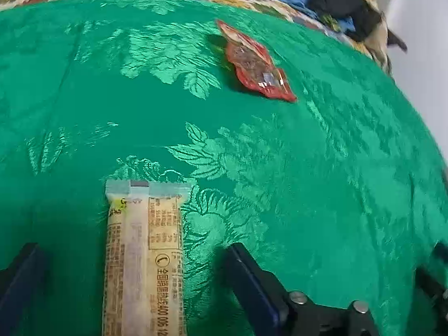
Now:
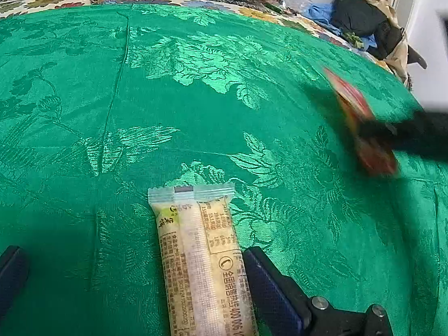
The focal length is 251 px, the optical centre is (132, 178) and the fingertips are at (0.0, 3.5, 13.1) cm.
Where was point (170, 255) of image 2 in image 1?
[111, 244]
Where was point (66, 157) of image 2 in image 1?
[11, 158]
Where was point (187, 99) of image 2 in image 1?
[130, 92]
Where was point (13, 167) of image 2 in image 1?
out of view
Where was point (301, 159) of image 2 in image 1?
[249, 148]
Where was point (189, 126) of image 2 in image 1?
[129, 119]
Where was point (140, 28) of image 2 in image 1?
[96, 21]
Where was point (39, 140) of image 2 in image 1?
out of view
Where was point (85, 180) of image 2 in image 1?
[26, 179]
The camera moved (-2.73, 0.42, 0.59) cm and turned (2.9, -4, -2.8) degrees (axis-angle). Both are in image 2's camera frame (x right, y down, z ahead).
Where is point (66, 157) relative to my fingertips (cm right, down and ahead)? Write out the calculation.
In image 1: (11, 158)
Lens distortion: too large to triangulate
Depth: about 14.8 cm
Right of the camera = (x - centre x) * depth / focal length = (66 - 132) * 14.8 / 251 = -3.9 cm
Down from the camera = (y - centre y) * depth / focal length = (157 - 178) * 14.8 / 251 = -1.2 cm
From the fingertips = (right, down, depth) - fingertips = (-3.9, -1.2, 14.8) - (0.0, 3.5, 13.1) = (-3.9, -4.7, 1.7) cm
Would closing now pinch that exact spot? no
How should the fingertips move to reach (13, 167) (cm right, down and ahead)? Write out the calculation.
In image 1: out of view, so can't triangulate
Depth: about 14.4 cm
Right of the camera: about -7.5 cm
Down from the camera: about -0.7 cm
From the fingertips = (right, down, depth) - fingertips = (-7.5, -0.7, 14.4) - (0.0, 3.5, 13.1) = (-7.5, -4.2, 1.3) cm
Would closing now pinch that exact spot? no
